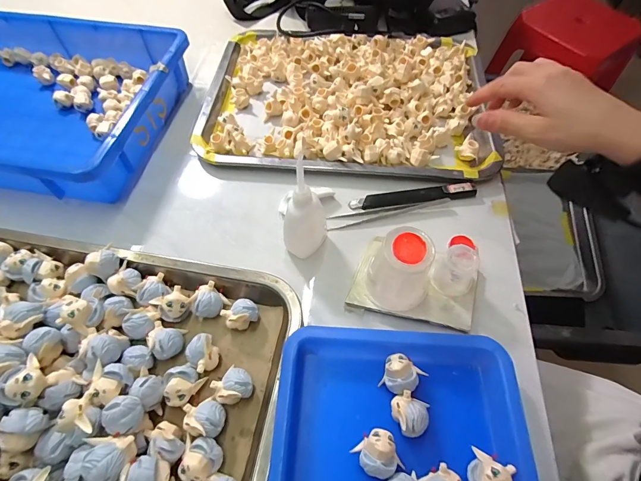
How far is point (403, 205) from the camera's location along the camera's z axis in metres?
0.368

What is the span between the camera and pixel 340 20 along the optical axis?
0.494 meters

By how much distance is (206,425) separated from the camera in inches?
9.56

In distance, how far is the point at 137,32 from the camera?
442 millimetres

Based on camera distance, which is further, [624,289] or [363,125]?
[624,289]

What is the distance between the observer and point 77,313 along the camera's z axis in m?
0.265

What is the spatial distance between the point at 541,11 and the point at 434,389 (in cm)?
127.5

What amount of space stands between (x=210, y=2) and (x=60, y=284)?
1.637ft

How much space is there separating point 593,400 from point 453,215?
22.6 centimetres

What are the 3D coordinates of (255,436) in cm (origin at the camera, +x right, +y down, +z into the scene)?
(-4.7, 14.3, 25.5)

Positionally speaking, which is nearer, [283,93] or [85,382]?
[85,382]

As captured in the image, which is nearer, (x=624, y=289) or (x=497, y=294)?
(x=497, y=294)

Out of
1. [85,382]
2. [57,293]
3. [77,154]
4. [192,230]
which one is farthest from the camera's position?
[77,154]

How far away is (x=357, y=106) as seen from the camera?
0.421 m

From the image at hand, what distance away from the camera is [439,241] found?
0.348 meters

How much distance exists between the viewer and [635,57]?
171.6cm

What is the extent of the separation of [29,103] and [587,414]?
28.38 inches

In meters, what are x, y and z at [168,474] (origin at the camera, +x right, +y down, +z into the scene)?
(-0.096, 0.148, 0.222)

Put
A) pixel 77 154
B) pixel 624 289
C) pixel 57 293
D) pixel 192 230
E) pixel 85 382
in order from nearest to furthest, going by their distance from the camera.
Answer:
pixel 85 382 < pixel 57 293 < pixel 192 230 < pixel 77 154 < pixel 624 289

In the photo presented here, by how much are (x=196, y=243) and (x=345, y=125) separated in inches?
8.13

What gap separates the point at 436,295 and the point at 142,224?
0.295 meters

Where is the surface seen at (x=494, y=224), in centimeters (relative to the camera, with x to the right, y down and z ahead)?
(17.9, -1.6, 36.0)

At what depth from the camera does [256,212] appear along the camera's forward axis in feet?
1.208
